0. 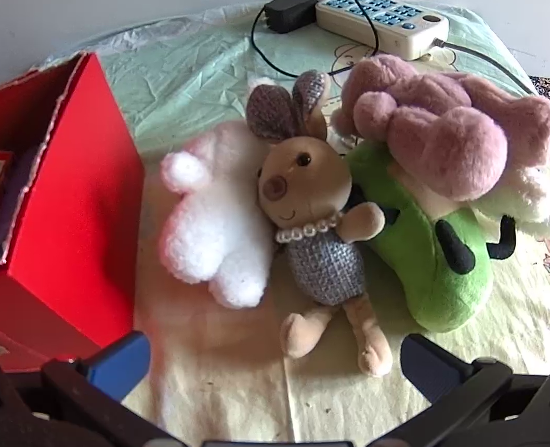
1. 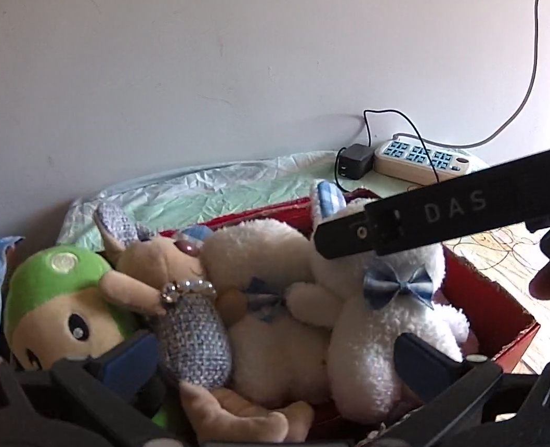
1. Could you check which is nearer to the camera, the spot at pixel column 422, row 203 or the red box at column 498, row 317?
The spot at pixel column 422, row 203.
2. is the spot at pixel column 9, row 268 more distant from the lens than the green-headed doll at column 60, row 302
Yes.
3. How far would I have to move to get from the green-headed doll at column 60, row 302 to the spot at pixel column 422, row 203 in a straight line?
165 mm.
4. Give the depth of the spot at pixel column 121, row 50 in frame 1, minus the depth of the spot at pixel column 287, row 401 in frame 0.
299 mm.
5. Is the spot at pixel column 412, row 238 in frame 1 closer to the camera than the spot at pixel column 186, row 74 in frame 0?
Yes.
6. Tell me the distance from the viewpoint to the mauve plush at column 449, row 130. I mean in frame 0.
154 mm.
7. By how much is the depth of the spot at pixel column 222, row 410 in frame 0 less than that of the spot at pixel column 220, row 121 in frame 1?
407 mm.
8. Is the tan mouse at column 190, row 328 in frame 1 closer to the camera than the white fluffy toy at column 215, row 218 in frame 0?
Yes.
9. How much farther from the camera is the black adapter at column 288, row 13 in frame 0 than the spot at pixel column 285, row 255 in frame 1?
240 mm.
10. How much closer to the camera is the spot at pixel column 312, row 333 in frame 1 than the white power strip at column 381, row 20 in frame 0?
207 mm.
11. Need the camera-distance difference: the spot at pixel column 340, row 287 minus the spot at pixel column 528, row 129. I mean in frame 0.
50 mm.
